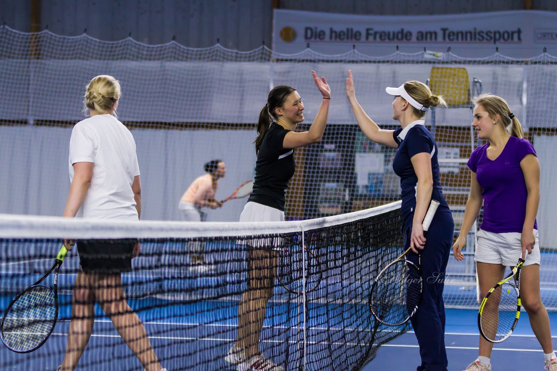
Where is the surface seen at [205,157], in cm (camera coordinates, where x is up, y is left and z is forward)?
(52, 136, 2208)

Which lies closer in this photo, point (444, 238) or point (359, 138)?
point (444, 238)

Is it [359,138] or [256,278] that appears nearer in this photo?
[256,278]

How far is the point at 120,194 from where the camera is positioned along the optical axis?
5.53m

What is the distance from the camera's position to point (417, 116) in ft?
20.2

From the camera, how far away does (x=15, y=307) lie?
6332 millimetres

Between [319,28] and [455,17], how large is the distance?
2.81 m

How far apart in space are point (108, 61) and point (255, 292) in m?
17.0

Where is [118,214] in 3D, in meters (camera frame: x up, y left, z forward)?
(-0.13, 0.73, 5.45)

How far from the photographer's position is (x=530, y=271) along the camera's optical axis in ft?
21.2

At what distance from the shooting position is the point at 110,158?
18.0 ft

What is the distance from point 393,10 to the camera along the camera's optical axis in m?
26.0

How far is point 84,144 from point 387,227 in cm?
371

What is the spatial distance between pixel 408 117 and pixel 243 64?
581 inches

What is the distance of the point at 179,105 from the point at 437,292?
15.7 m

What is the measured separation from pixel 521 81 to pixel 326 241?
474 inches

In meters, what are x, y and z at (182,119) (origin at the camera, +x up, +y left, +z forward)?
(1.19, 1.72, 21.56)

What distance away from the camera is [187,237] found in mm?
4211

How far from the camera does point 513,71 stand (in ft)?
58.3

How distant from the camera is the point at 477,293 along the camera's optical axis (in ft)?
39.0

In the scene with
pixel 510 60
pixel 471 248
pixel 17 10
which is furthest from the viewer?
pixel 17 10

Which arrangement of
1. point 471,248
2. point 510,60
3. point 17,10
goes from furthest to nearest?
point 17,10 → point 510,60 → point 471,248
